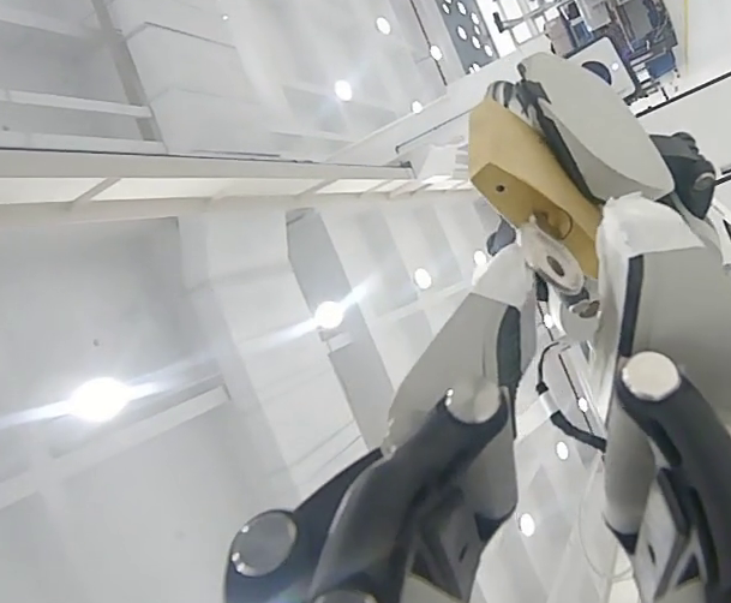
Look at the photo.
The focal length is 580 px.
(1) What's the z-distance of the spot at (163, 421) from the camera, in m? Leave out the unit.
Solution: 3.228
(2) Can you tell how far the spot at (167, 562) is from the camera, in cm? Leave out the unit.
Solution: 303.8
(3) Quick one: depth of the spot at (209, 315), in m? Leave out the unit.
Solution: 3.549
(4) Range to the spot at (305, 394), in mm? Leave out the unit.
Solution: 3794
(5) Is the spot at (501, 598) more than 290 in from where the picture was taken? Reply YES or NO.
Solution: NO
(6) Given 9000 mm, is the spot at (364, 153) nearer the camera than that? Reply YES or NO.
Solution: YES
